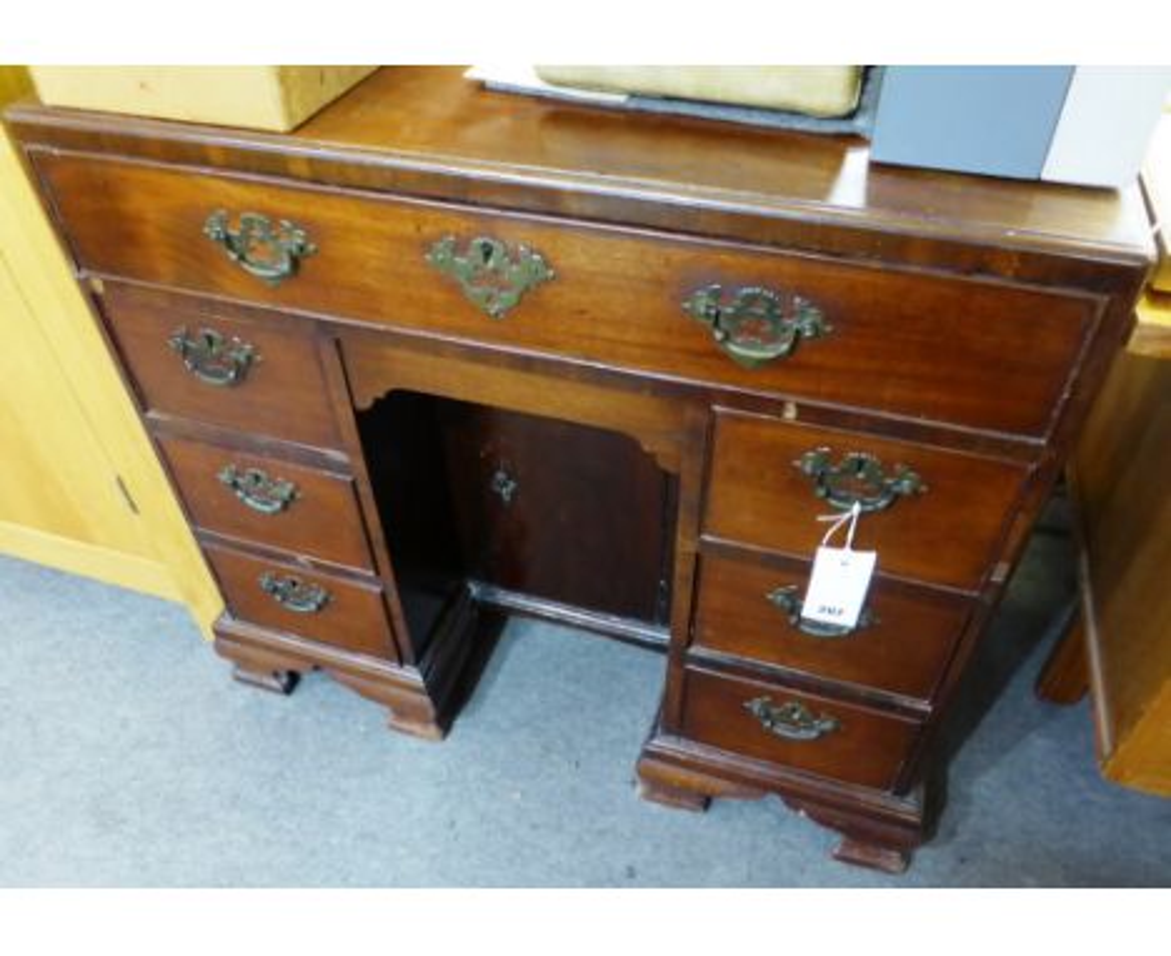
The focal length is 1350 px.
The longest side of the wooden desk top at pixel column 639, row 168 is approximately 870 millimetres.
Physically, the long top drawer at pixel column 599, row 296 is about 802 millimetres in length.
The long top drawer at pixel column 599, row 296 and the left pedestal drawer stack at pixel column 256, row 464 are 461 millimetres apart.
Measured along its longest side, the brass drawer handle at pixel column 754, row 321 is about 113 millimetres.
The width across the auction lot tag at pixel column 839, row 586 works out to 51 millimetres.
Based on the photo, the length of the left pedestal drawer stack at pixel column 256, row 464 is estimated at 422 millimetres.
